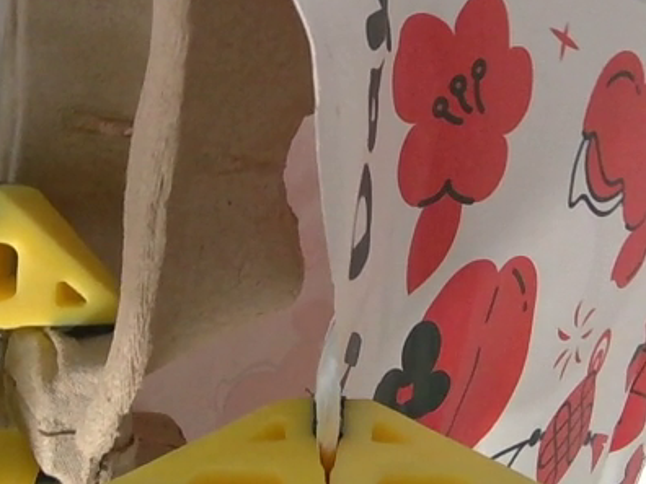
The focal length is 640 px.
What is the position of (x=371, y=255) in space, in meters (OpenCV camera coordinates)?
(0.008, 0.002, 0.113)

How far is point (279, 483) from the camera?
0.236 feet

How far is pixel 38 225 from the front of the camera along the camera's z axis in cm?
11.9

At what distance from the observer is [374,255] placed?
11.3 centimetres

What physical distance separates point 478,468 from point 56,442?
3.18 inches

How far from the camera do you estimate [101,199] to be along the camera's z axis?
14.9 cm

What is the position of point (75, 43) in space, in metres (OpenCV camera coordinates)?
(-0.053, -0.042, 0.134)

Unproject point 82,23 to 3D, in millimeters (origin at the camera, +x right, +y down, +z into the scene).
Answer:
(-51, -46, 131)

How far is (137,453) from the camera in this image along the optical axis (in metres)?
0.11

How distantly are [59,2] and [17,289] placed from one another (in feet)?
0.19

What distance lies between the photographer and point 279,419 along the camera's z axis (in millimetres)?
85

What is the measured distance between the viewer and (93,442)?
11.1 centimetres

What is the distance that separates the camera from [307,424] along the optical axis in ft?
0.28

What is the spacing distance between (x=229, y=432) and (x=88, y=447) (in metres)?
0.04

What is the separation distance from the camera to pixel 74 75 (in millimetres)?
137
